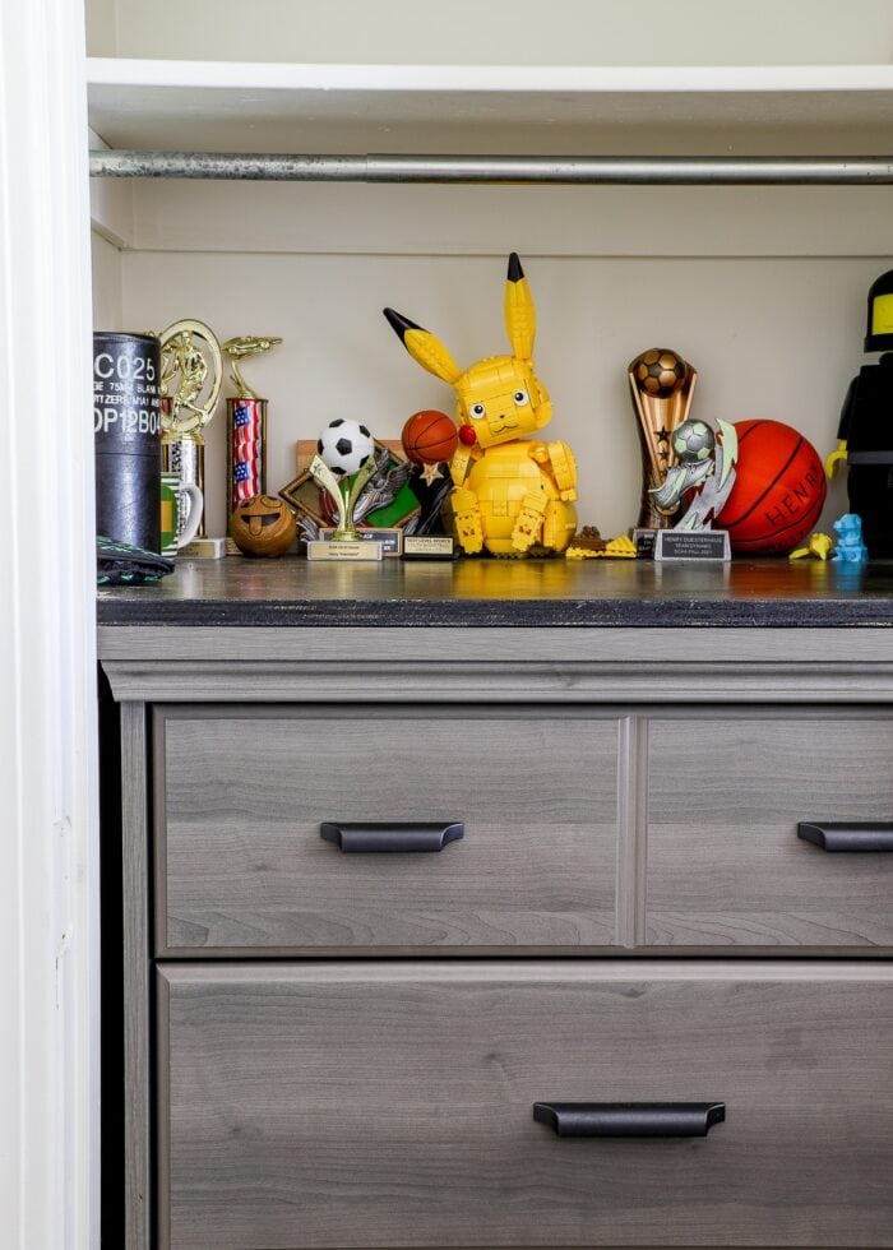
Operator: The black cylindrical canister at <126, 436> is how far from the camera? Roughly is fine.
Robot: 69 in
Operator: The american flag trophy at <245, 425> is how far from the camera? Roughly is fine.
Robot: 82 in
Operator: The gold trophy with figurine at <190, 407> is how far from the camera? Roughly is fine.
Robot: 79 in
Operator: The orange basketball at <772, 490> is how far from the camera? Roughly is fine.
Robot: 79 in
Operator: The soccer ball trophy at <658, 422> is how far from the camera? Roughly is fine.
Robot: 82 in
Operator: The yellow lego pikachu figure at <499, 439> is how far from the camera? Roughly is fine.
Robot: 80 in
